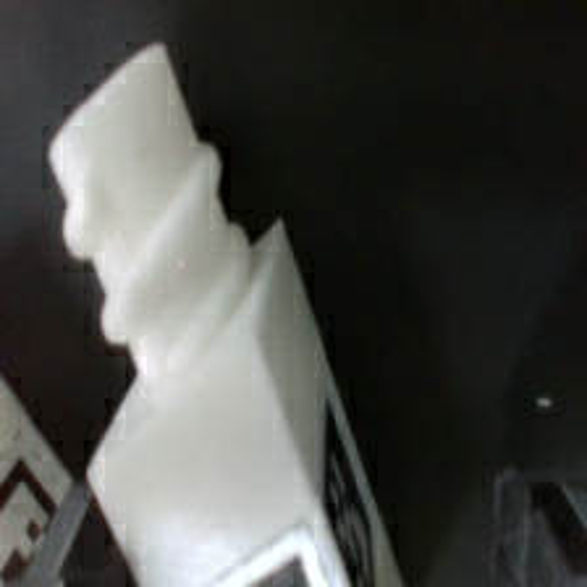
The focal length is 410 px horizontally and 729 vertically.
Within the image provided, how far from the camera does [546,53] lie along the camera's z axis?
7.3 cm

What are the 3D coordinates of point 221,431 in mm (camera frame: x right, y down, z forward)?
(-12, 13, 66)

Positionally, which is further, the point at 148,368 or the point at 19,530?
the point at 19,530

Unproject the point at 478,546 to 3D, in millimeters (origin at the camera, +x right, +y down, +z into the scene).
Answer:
(41, 33, 95)

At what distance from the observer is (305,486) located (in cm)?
6.5

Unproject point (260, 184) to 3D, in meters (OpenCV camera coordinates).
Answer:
(-0.007, -0.012, 0.083)

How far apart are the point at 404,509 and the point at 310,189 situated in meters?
0.047

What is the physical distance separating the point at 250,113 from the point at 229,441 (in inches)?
1.41

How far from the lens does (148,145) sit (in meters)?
0.061

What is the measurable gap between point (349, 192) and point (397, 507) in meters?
0.043

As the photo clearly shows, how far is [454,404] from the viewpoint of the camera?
0.291 feet

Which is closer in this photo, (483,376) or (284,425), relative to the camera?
(284,425)

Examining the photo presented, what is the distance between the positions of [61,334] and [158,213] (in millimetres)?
44

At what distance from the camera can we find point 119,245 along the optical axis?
0.211 feet

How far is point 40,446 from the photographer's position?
0.326 ft

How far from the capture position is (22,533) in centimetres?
8.9

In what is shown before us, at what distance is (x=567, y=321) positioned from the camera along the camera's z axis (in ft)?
0.271

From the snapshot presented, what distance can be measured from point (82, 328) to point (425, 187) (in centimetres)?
7.6

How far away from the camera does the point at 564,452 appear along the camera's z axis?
0.088m
